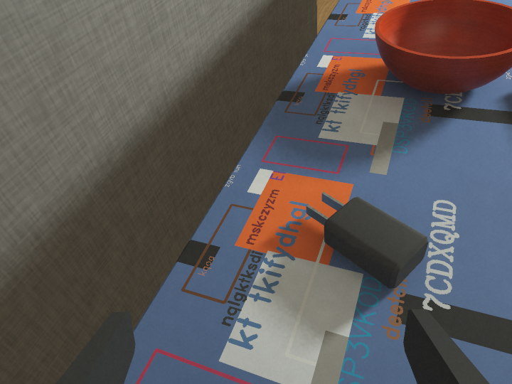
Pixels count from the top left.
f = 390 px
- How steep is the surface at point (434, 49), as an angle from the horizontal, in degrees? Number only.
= 40
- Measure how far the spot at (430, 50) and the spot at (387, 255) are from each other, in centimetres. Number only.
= 23
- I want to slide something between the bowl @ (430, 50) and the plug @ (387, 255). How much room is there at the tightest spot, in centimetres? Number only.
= 11
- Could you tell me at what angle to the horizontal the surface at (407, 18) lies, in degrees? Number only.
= 72
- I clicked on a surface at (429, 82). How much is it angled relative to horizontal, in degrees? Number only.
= 58
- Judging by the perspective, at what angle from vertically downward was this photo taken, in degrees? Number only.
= 46
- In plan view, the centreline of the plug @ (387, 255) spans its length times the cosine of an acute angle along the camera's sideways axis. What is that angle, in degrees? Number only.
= 48
